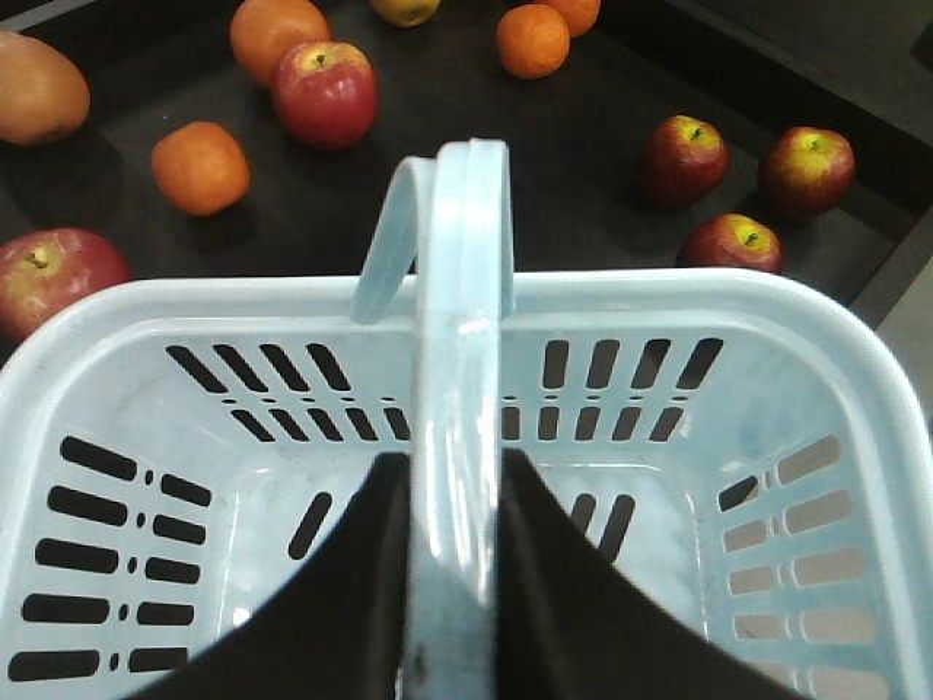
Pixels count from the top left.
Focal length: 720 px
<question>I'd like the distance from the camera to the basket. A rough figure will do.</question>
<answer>Around 11 inches.</answer>
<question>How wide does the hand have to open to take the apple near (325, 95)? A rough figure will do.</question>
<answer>Around 4 inches.</answer>
